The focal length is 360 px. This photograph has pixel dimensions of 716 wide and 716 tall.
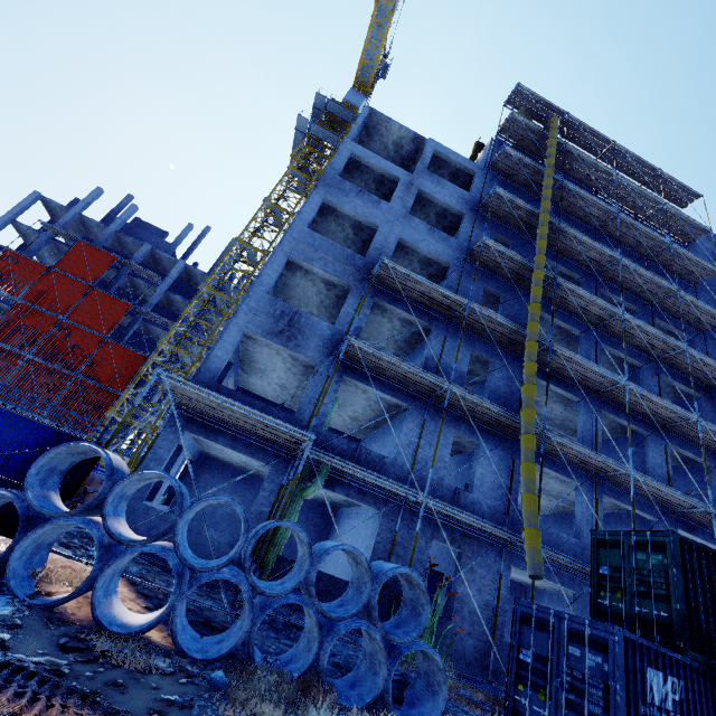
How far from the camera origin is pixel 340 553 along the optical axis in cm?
1545

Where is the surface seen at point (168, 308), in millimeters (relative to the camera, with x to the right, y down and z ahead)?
(-21783, -5719, 41125)

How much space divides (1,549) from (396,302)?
13.6 m

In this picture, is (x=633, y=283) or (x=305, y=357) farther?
(x=633, y=283)

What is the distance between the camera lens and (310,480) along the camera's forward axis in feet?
38.2

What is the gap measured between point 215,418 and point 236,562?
4137 millimetres

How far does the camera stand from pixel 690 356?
18.5 meters

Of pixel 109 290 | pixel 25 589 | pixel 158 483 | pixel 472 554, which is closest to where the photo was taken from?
pixel 25 589

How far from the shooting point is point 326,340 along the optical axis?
13875 millimetres

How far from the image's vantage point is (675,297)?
20422mm

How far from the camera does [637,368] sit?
65.9 feet

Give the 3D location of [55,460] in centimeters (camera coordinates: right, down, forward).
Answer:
(-532, 180, 630)

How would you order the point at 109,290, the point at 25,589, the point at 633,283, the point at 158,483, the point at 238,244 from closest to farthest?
the point at 25,589 → the point at 158,483 → the point at 633,283 → the point at 238,244 → the point at 109,290

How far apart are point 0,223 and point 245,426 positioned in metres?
43.1

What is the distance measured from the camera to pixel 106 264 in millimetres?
34969

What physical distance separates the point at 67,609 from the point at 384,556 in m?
8.35

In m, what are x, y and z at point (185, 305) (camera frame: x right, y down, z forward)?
(-18.97, -5.71, 39.28)

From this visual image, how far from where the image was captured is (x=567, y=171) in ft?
79.4

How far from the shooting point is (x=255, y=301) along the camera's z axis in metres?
13.6

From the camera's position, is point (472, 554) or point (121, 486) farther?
point (472, 554)

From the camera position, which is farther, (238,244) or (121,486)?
(238,244)

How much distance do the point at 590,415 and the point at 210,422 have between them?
16264 millimetres

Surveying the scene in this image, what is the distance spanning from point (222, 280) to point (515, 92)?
2476 centimetres
